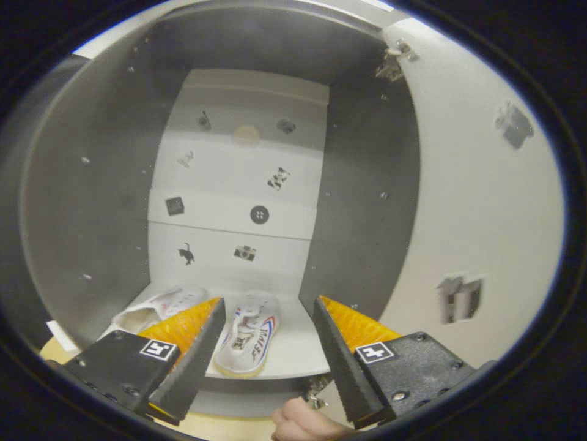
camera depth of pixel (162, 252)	33.2 cm
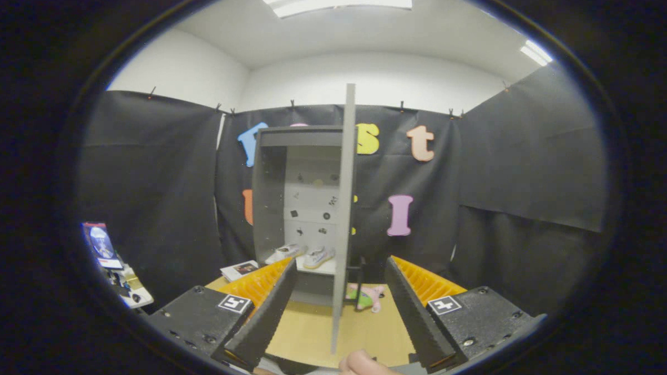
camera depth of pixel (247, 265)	93.9 cm
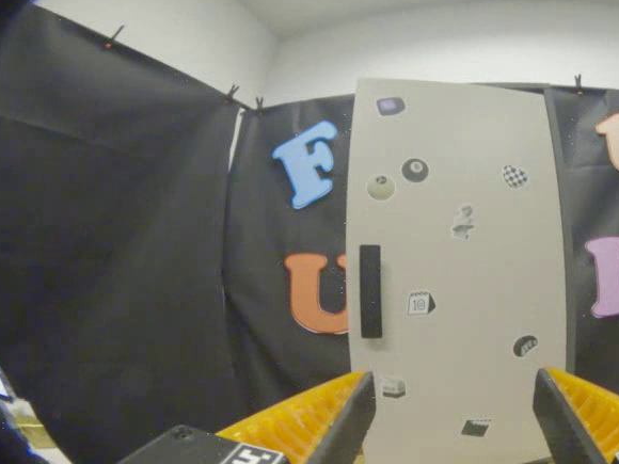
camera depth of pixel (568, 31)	109.8 cm
